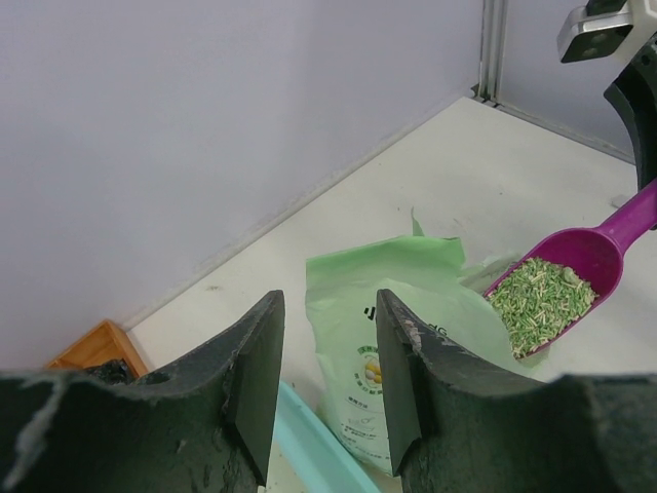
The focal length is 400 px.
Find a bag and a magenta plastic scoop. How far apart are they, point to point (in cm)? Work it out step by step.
Bag: pixel (418, 266), depth ~ 27.8 cm
Magenta plastic scoop: pixel (591, 251), depth ~ 28.6 cm
Difference across the image ~ 12.8 cm
Depth difference = 28.6 - 27.8 = 0.8 cm
Total distance = sqrt(difference across the image**2 + depth difference**2) = sqrt(12.8**2 + 0.8**2) = 12.8 cm
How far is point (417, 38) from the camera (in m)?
0.70
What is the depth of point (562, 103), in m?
0.77
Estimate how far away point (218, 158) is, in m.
0.60
